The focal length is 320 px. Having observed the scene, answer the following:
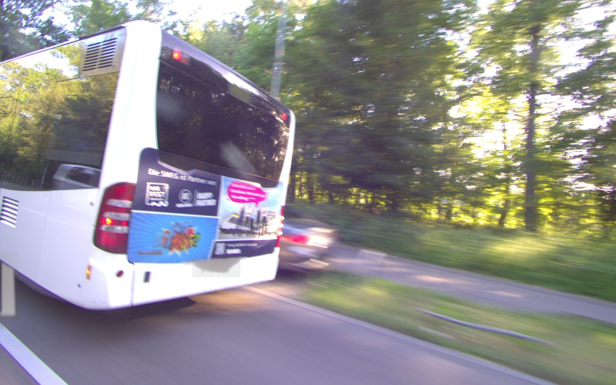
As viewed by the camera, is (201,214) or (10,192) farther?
(10,192)

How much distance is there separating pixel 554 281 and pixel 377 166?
17.0ft

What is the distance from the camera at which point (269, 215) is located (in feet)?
11.3

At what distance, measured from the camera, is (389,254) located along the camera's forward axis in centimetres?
947

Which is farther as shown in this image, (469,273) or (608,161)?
(608,161)

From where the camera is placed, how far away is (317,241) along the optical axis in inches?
238

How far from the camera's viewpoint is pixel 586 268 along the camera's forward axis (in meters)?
7.07

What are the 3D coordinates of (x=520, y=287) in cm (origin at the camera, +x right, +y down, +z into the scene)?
(487, 191, 729)

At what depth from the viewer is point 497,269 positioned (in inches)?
321

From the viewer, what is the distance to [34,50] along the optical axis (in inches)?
148

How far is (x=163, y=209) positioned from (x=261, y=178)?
1.11 meters

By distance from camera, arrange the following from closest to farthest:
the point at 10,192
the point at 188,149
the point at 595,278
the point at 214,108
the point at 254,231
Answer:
the point at 188,149 → the point at 214,108 → the point at 254,231 → the point at 10,192 → the point at 595,278

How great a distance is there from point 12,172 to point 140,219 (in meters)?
2.70

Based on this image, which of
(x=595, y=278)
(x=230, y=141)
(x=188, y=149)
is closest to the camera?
(x=188, y=149)

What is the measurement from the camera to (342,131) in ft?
28.8

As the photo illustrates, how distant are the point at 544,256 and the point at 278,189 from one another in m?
8.07

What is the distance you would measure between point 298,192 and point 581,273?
7466 millimetres

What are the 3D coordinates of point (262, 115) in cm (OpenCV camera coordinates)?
(-48, -84, 323)

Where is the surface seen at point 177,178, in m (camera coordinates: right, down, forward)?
(-1.00, -0.17, 2.40)

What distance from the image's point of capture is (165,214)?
96.5 inches

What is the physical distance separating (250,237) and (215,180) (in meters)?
0.75

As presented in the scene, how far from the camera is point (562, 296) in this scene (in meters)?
6.84
